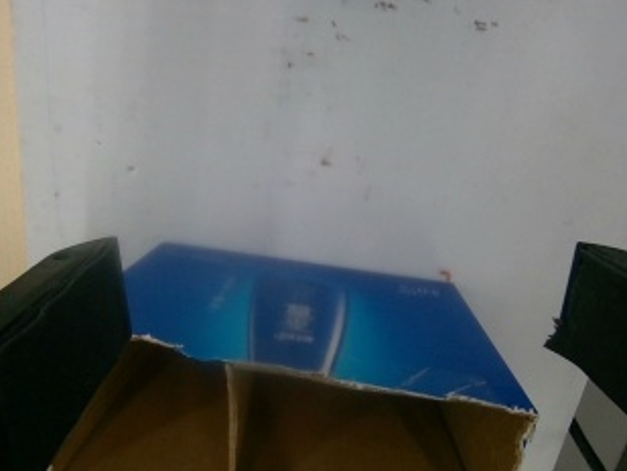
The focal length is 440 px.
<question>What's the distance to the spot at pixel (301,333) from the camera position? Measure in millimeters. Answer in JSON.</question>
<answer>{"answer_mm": 247}</answer>
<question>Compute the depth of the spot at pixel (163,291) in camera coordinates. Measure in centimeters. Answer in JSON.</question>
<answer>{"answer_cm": 27}</answer>
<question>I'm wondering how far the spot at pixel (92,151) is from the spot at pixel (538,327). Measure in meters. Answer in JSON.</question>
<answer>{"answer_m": 0.40}</answer>
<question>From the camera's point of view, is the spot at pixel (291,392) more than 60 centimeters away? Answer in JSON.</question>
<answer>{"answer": false}</answer>
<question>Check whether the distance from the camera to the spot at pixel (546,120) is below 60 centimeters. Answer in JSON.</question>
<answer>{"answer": true}</answer>
